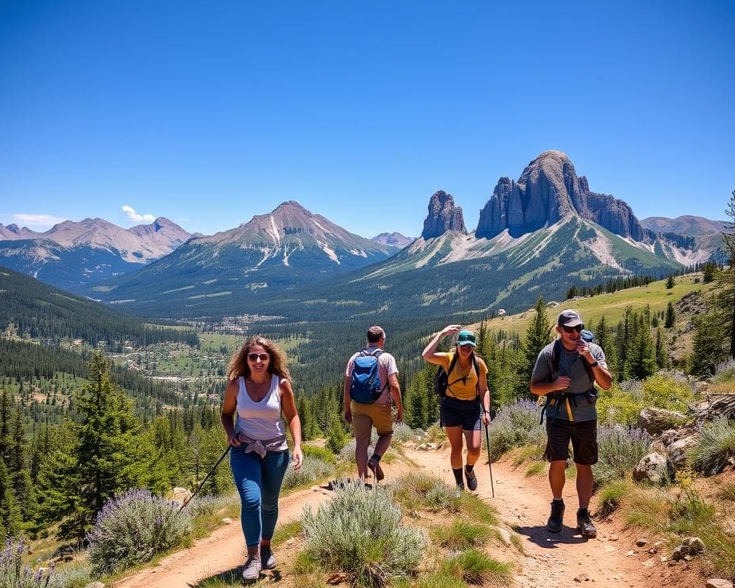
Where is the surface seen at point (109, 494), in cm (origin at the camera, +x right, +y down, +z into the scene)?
(-1375, 1072, 2229)

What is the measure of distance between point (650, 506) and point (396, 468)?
648 cm

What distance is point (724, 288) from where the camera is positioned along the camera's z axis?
28.9 meters

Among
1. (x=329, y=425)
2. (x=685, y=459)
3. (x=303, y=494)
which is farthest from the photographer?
(x=329, y=425)

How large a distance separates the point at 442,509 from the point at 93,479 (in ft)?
74.1

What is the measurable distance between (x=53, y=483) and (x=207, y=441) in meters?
24.1

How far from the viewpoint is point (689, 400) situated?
10516 mm

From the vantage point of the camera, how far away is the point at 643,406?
11.0 meters

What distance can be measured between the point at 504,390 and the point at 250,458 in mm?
44784

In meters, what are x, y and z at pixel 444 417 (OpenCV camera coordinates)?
(1.40, 2.26, 7.65)

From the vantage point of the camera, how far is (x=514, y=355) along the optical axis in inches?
2336

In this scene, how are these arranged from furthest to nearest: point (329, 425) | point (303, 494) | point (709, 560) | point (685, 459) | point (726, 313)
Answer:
1. point (329, 425)
2. point (726, 313)
3. point (303, 494)
4. point (685, 459)
5. point (709, 560)

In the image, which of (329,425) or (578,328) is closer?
(578,328)

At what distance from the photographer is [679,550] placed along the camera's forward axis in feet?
16.2

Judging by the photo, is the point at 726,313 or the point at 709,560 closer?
the point at 709,560

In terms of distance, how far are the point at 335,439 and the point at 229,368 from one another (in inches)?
1408

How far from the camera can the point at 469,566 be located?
4.94 meters

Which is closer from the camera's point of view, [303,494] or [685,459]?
[685,459]

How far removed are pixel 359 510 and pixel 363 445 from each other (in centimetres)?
210

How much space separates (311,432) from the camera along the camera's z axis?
71567 mm

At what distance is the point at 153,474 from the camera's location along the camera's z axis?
1221 inches

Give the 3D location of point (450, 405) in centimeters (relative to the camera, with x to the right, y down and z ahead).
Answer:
(150, 202, 758)

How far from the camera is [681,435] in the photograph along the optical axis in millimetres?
7648
